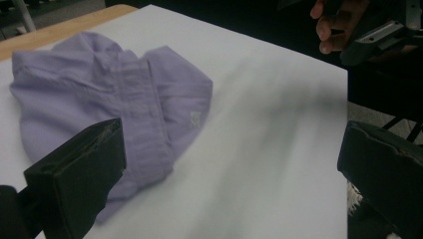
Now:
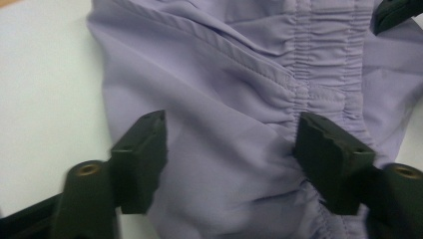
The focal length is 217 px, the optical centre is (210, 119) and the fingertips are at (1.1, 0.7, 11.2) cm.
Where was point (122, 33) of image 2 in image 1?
[33, 92]
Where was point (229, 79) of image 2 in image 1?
[92, 106]
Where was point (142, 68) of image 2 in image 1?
[45, 109]
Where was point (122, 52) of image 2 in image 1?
[32, 102]
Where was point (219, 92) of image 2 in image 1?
[89, 114]
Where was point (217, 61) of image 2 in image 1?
[84, 99]
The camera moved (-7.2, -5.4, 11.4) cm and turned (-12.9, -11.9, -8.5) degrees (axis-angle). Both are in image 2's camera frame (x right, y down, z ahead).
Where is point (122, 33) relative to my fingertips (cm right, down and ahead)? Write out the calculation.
In image 1: (33, 92)
Lens distortion: small, but the shift is too small to rely on once the turn is undone
Estimated depth ≈ 14.3 cm
Right of the camera = (x - centre x) * depth / focal length = (122 - 210) * 14.3 / 217 = -5.8 cm
Down from the camera = (y - centre y) * depth / focal length = (33 - 119) * 14.3 / 217 = -5.7 cm
Offset = (right, down, depth) - fingertips = (-5.8, -5.7, 14.3) - (1.1, 0.7, 11.2) = (-6.9, -6.4, 3.1) cm
Between the fingers? no
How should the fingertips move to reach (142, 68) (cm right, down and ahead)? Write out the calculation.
In image 1: (45, 109)
Lens distortion: small
Corrected for the turn = (45, 109) rotated by (12.9, 11.9, 8.5) degrees = (108, 43)
Disparity in x = 108 - 142 = -34 px
Pixels from centre = 108 - 210 = -102 px
Depth = (focal length * move right - pixels from centre * move ahead) / disparity = (217 * (-7.2) - (-102) * 11.4) / (-34) = (-1562.4 - (-1162.8)) / (-34) = -399.6 / (-34) = 11.8 cm
Right of the camera = (x - centre x) * depth / focal length = (142 - 210) * 11.8 / 217 = -3.7 cm
Down from the camera = (y - centre y) * depth / focal length = (68 - 119) * 11.8 / 217 = -2.8 cm
Offset = (right, down, depth) - fingertips = (-3.7, -2.8, 11.8) - (1.1, 0.7, 11.2) = (-4.8, -3.5, 0.6) cm
Between the fingers? no
